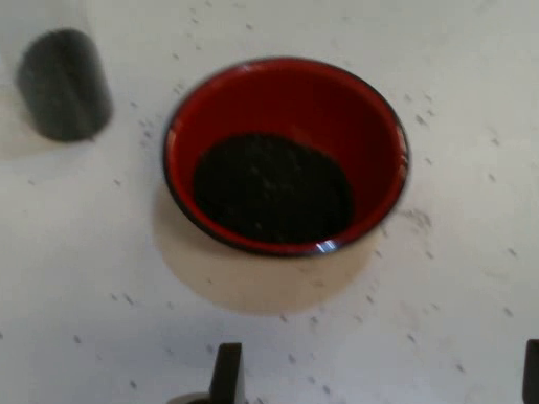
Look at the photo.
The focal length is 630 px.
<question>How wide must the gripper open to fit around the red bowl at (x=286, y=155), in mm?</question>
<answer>150 millimeters.</answer>
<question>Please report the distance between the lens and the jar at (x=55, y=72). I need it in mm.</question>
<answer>418 millimeters.</answer>
